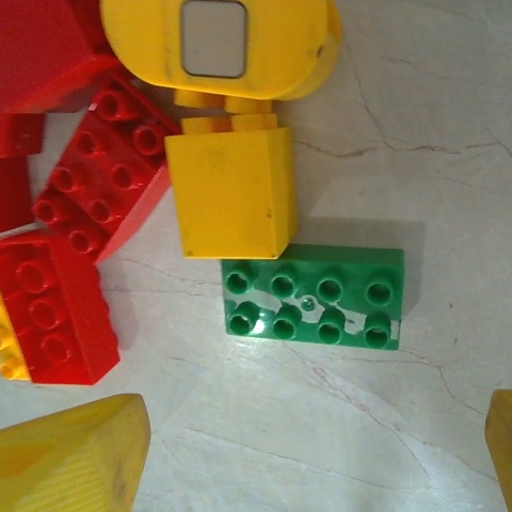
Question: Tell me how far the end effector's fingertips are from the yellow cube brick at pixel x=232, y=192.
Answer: About 6.8 centimeters.

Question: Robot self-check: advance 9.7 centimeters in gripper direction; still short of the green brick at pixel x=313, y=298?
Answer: No.

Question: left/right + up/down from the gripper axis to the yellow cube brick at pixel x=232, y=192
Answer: Left: 2.5 centimeters; up: 3.5 centimeters.

